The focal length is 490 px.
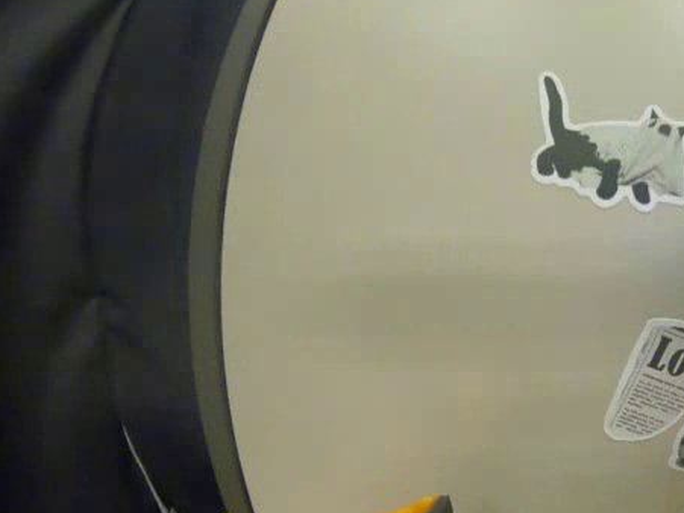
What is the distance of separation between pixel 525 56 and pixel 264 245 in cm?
11.9

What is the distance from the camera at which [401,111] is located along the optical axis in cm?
15.9

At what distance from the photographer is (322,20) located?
175 mm

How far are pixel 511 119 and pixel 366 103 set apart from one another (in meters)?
0.05

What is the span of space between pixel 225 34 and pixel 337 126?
0.70 metres

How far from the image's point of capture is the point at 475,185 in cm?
14.7

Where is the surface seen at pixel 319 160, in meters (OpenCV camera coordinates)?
(-0.010, -0.038, 0.174)

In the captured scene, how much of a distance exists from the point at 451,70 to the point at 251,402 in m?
0.16

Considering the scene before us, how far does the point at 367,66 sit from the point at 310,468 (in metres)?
0.18

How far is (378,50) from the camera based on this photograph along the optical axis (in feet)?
0.54

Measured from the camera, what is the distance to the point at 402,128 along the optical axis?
158 millimetres

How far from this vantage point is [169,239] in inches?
29.96

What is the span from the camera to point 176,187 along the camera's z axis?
0.75 metres

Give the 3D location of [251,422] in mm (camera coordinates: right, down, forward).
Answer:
(-46, 77, 201)

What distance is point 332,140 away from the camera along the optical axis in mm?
171

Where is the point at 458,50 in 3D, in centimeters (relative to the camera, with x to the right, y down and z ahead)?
(3.3, -7.9, 14.9)

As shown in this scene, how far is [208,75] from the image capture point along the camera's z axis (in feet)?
2.41

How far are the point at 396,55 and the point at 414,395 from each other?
0.13 meters
